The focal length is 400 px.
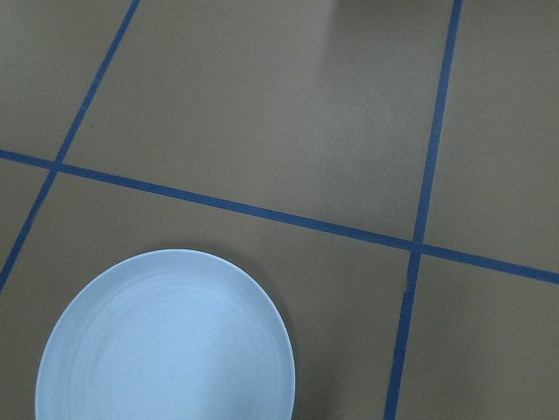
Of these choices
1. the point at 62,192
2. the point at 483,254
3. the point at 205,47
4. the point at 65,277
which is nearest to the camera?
the point at 483,254

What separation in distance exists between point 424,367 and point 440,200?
0.529ft

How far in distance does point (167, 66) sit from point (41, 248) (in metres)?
0.252

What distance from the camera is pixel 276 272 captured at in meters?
0.401

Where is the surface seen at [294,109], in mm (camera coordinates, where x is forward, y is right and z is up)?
(457, 16, 112)

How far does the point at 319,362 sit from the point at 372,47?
355 millimetres

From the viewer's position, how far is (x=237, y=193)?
430mm

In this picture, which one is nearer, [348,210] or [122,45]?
[348,210]

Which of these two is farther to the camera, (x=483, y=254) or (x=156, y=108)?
(x=156, y=108)

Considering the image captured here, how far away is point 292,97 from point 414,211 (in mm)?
186

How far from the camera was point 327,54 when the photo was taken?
18.82 inches

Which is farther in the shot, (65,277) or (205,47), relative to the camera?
(205,47)

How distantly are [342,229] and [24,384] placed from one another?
342mm

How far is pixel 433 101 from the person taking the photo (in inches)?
17.59

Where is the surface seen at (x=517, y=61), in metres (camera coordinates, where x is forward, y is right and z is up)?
(0.454, 0.267, 0.166)

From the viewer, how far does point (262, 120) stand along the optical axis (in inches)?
17.96

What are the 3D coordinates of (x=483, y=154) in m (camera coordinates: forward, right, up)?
(0.422, 0.212, 0.057)

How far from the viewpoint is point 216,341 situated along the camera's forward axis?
0.381 metres

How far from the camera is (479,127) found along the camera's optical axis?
432mm

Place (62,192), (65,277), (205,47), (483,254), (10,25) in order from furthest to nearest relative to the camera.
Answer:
(10,25) > (205,47) > (62,192) > (65,277) > (483,254)

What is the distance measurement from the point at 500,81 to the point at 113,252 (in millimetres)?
459

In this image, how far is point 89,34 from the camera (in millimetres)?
518

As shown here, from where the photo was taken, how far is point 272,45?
48.8cm
